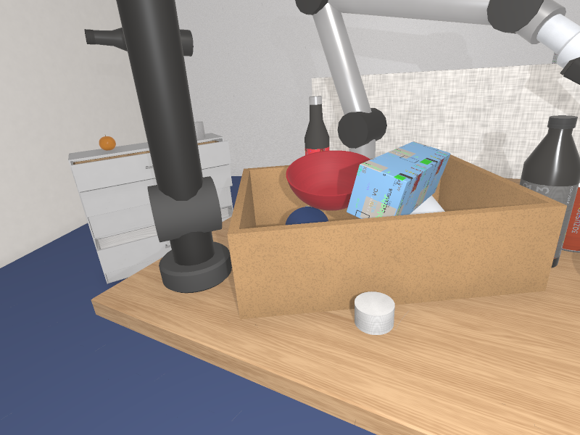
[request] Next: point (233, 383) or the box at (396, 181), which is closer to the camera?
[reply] the box at (396, 181)
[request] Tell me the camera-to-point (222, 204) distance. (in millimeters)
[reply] 2223 mm
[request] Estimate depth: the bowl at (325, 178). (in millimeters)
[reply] 619 mm
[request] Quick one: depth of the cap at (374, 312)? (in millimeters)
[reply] 397 mm
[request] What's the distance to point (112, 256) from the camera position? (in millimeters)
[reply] 1819 mm
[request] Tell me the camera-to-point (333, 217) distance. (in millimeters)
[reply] 712 mm
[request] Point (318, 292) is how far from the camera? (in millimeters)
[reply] 436 mm
